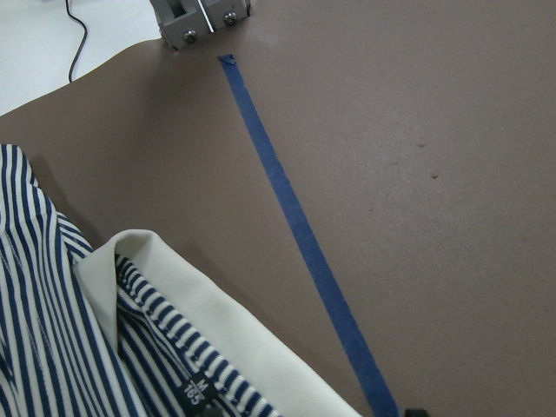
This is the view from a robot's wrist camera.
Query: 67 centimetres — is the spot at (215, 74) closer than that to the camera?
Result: Yes.
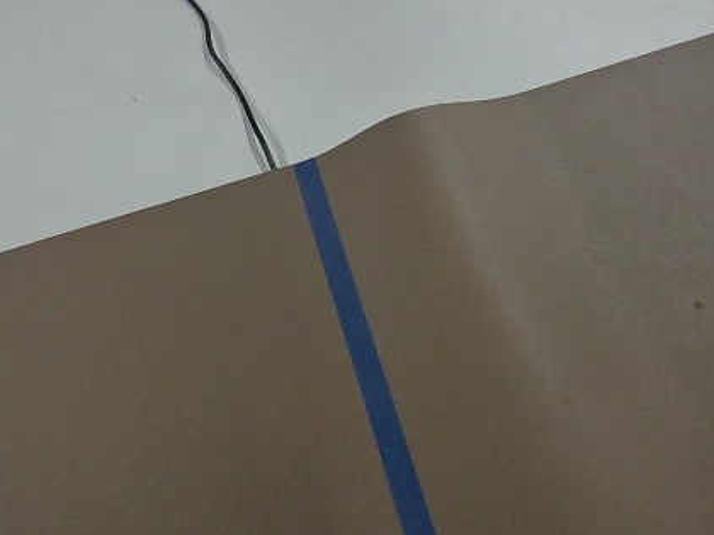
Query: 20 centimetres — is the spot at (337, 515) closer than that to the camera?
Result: No.
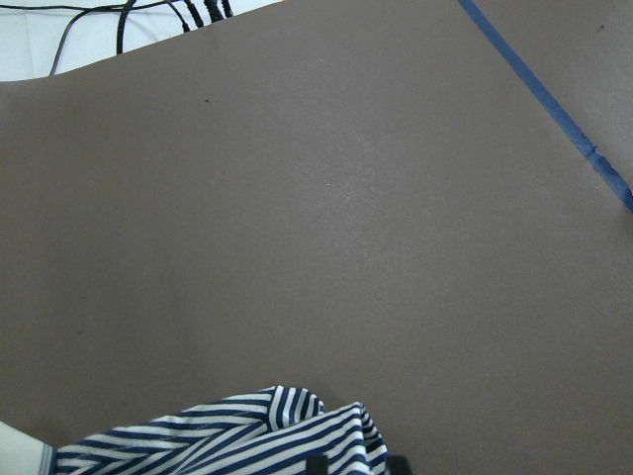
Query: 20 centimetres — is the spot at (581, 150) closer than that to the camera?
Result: No.
